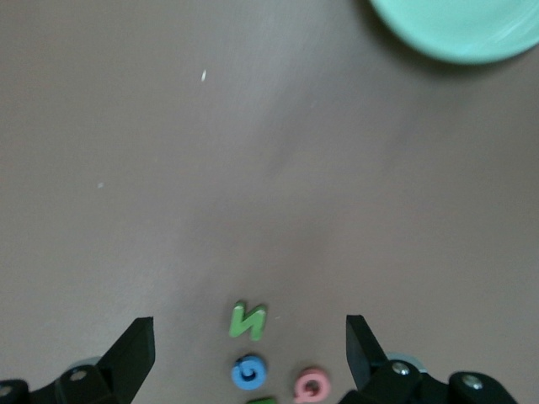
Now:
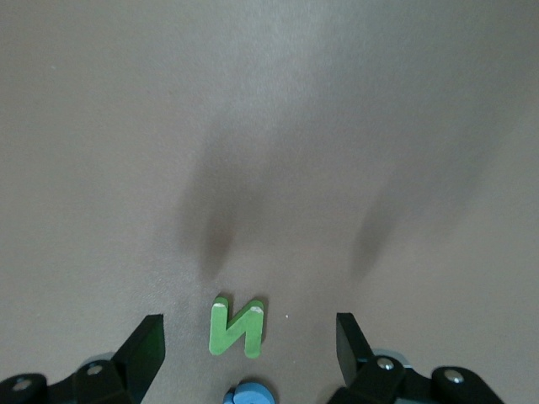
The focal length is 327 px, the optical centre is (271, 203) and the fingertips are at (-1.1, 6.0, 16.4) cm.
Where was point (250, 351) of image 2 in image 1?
[254, 336]
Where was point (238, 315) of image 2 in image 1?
[249, 314]
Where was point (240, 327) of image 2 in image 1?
[250, 321]
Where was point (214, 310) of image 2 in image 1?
[235, 310]
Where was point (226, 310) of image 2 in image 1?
[243, 310]
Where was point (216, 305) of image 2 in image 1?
[237, 307]
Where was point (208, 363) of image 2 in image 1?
[227, 341]
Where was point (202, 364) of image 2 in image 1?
[223, 342]
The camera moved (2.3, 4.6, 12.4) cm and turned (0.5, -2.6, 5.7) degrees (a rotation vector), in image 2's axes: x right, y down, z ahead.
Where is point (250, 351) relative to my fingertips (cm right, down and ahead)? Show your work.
In image 1: (254, 336)
Lens distortion: small
With the camera's turn undone = (254, 336) rotated by (-0.5, 2.6, -5.7) degrees = (282, 340)
Shift in x = 282 − 250 = 32 px
Pixels from centre = 282 − 271 = 11 px
Depth = (focal length × move right − pixels from centre × move ahead) ÷ shift = (327 × 2.3 − 11 × 12.4) ÷ 32 = (752.1 − 136.4) ÷ 32 = 615.7 ÷ 32 = 19.2 cm
Right of the camera = (x − centre x) × depth ÷ focal length = (250 − 271) × 19.2 ÷ 327 = -1.2 cm
Down from the camera = (y − centre y) × depth ÷ focal length = (351 − 203) × 19.2 ÷ 327 = 8.7 cm
From the fingertips = (right, down, depth) − fingertips = (-1.2, 8.7, 19.2) − (-1.1, 6.0, 16.4) = (-0.1, 2.7, 2.8) cm
Would closing now pinch that exact spot? no
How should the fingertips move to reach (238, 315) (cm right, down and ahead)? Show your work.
In image 1: (249, 314)
Lens distortion: small
With the camera's turn undone = (249, 314) rotated by (-0.5, 2.6, -5.7) degrees = (275, 318)
Shift in x = 275 − 238 = 37 px
Pixels from centre = 275 − 271 = 4 px
Depth = (focal length × move right − pixels from centre × move ahead) ÷ shift = (327 × 2.3 − 4 × 12.4) ÷ 37 = (752.1 − 49.6) ÷ 37 = 702.5 ÷ 37 = 19.0 cm
Right of the camera = (x − centre x) × depth ÷ focal length = (238 − 271) × 19.0 ÷ 327 = -1.9 cm
Down from the camera = (y − centre y) × depth ÷ focal length = (315 − 203) × 19.0 ÷ 327 = 6.5 cm
From the fingertips = (right, down, depth) − fingertips = (-1.9, 6.5, 19.0) − (-1.1, 6.0, 16.4) = (-0.8, 0.5, 2.6) cm
Would closing now pinch that exact spot? no
